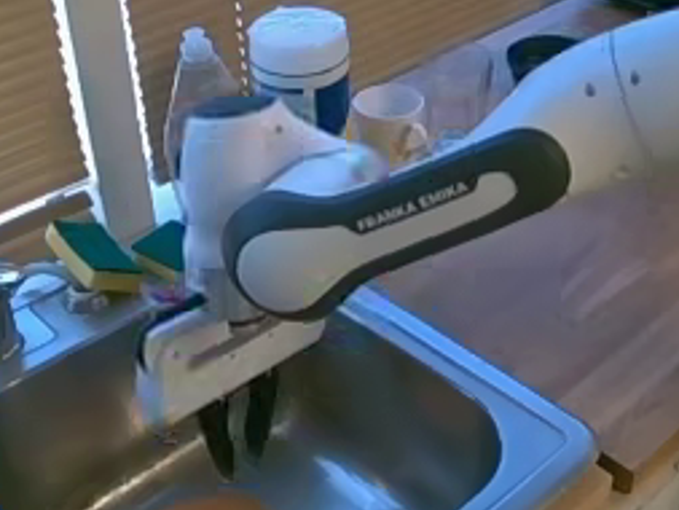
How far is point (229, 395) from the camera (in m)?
0.94
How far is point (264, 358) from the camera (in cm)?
95.3
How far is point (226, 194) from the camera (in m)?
0.85
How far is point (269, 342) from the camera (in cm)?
95.3
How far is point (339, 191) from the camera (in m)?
0.80
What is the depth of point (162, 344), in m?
0.86
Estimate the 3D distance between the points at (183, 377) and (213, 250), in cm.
10.7
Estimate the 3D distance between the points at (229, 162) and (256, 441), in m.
0.30
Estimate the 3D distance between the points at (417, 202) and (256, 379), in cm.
31.9
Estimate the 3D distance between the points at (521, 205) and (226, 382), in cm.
34.0
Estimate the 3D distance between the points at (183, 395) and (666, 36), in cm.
48.0
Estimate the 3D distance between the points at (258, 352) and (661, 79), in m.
0.44
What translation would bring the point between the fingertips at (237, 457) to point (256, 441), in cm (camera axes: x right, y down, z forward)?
1.7, -1.5, 0.0
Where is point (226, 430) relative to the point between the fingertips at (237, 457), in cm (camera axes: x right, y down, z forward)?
-0.4, -3.6, -4.1
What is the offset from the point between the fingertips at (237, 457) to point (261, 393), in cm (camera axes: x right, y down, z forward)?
2.4, -6.3, -1.6
